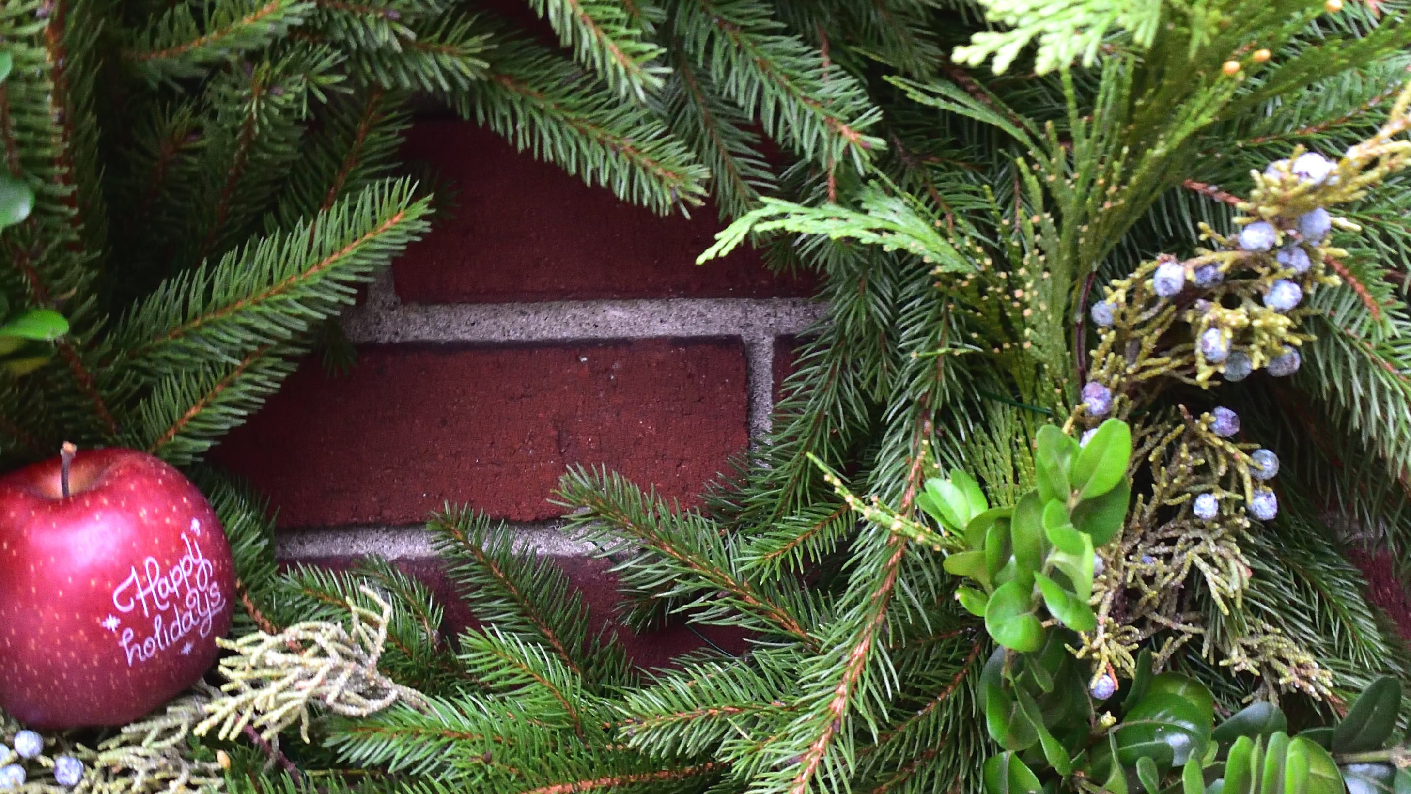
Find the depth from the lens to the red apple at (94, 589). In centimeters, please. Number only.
42.7
